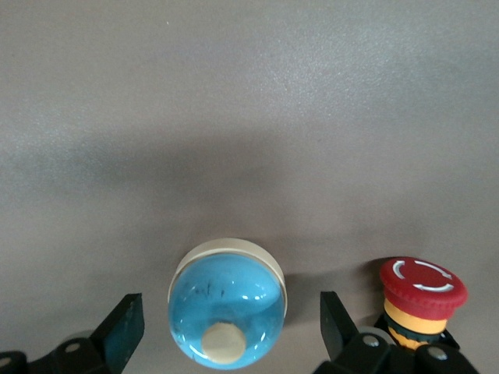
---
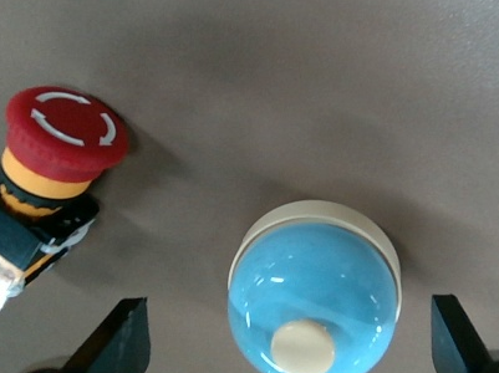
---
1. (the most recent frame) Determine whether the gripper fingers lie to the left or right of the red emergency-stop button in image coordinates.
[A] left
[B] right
B
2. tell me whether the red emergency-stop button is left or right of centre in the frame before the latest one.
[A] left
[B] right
B
